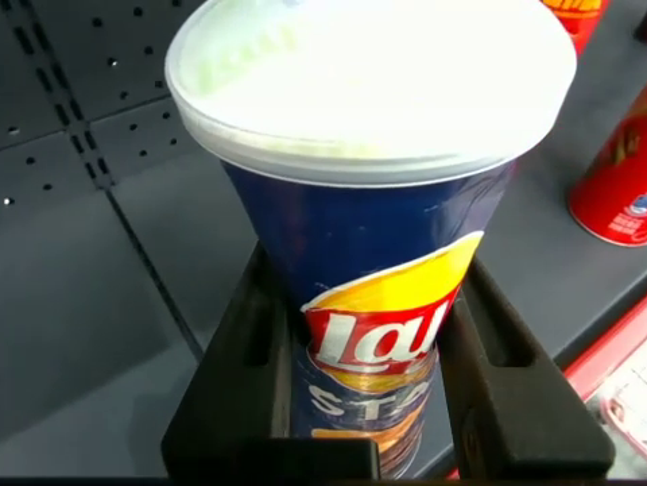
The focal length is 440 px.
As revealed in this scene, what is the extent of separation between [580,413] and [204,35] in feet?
0.282

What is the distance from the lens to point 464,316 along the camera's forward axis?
3.54 inches

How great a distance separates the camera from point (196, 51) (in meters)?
0.071

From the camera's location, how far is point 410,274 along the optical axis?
0.075m

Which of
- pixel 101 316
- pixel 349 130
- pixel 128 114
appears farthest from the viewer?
pixel 128 114

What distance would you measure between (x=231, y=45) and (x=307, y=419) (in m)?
0.098

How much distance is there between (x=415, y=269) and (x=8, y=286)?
30.3cm

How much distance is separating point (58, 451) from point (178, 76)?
234 millimetres

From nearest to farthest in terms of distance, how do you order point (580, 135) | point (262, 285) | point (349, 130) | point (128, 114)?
1. point (349, 130)
2. point (262, 285)
3. point (128, 114)
4. point (580, 135)

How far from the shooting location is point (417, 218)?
0.213 ft

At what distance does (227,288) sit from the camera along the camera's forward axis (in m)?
0.289

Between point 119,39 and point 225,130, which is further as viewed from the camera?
point 119,39

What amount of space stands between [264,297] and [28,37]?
26.0cm

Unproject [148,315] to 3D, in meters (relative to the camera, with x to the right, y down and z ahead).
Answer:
(-0.110, 0.046, 0.276)

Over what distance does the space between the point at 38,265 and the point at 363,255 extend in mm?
298

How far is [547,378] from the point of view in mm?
75

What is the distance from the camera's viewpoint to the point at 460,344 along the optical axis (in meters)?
0.087

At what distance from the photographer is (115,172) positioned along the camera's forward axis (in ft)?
1.097

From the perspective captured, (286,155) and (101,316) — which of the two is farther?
(101,316)

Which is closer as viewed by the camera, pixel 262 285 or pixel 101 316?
pixel 262 285

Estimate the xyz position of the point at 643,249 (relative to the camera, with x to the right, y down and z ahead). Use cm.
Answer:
(23.3, 0.5, 31.7)

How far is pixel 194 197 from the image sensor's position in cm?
33.4

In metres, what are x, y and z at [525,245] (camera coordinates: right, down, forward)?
(0.144, 0.002, 0.313)
